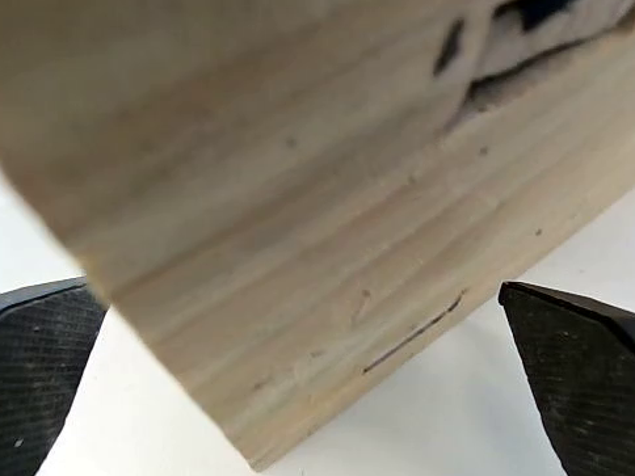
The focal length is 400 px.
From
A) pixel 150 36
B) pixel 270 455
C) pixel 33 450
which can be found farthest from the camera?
pixel 270 455

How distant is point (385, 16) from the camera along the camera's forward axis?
0.044 meters

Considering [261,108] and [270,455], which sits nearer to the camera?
[261,108]

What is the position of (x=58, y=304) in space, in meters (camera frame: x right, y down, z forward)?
(-0.047, 0.012, 0.073)

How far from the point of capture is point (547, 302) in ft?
0.256

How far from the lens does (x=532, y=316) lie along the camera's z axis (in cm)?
8.2

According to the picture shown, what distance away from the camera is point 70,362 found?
7.8 cm

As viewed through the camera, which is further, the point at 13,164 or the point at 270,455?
the point at 270,455

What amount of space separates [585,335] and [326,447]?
0.268ft

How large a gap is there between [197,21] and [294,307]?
0.046m

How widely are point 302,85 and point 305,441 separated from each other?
0.109 meters

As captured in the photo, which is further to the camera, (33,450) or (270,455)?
(270,455)

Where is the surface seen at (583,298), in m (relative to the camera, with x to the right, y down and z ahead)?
(0.051, 0.012, 0.076)

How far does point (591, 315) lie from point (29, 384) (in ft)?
0.320

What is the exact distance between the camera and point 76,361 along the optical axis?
80 mm

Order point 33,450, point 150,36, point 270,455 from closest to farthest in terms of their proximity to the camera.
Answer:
point 150,36
point 33,450
point 270,455

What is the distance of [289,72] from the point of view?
0.141 ft

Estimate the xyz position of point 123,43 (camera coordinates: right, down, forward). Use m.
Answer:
(-0.016, -0.016, 0.034)

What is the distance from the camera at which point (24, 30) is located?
1.13 inches

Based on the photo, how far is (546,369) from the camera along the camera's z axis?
7.7 cm

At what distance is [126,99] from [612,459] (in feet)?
0.266

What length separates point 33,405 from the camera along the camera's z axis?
6.9 cm
